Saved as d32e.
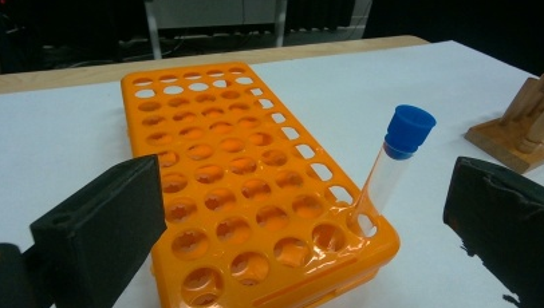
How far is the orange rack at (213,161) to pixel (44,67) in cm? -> Around 191.5cm
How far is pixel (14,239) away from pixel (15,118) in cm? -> Around 15.3cm
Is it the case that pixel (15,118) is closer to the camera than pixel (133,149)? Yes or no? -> No
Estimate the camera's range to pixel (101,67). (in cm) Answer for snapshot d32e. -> Around 41.7cm
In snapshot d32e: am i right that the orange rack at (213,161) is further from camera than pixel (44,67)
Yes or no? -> No
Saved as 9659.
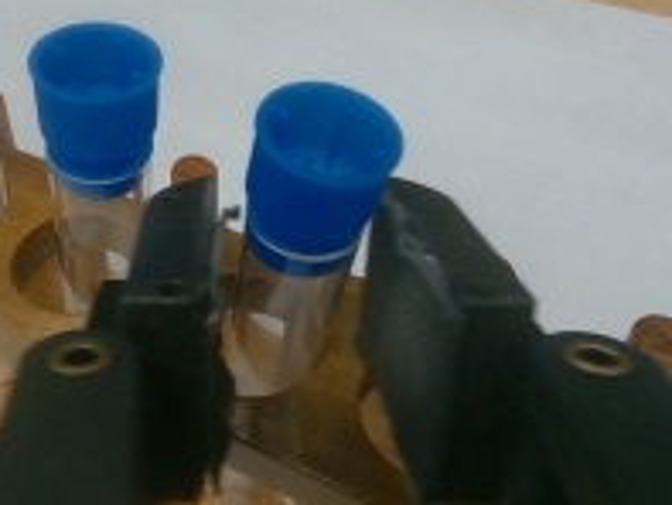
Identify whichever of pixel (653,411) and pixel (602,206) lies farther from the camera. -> Pixel (602,206)
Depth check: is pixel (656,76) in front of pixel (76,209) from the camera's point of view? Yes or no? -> No
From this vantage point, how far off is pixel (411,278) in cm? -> Around 8.1cm
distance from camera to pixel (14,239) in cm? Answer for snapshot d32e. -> Around 18.9cm
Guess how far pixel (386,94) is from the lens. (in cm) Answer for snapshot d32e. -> Around 39.5cm
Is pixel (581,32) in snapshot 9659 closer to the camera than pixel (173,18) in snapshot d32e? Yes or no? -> Yes
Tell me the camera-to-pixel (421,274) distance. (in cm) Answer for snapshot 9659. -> Around 7.9cm
